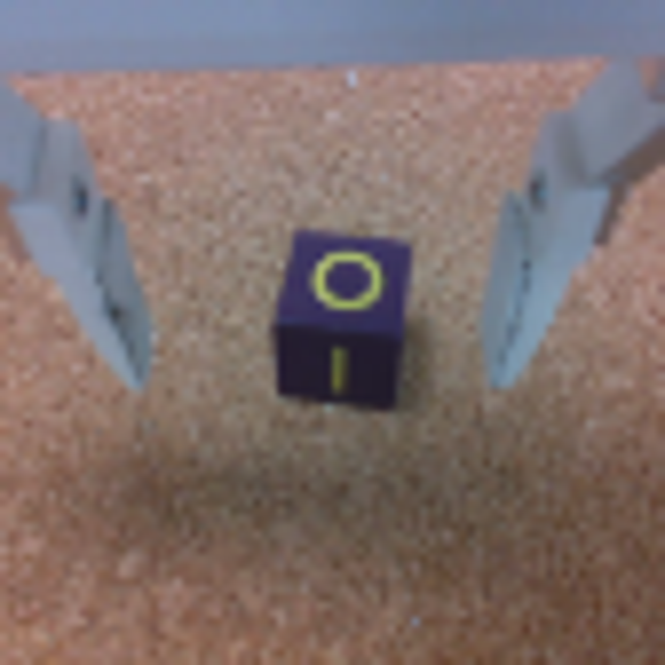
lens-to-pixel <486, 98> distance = 34.3 centimetres
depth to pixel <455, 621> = 20.4 centimetres
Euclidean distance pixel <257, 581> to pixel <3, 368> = 10.5 centimetres
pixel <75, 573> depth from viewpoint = 21.1 centimetres
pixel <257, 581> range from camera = 21.0 centimetres
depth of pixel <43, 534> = 21.8 centimetres
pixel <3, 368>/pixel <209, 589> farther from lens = pixel <3, 368>
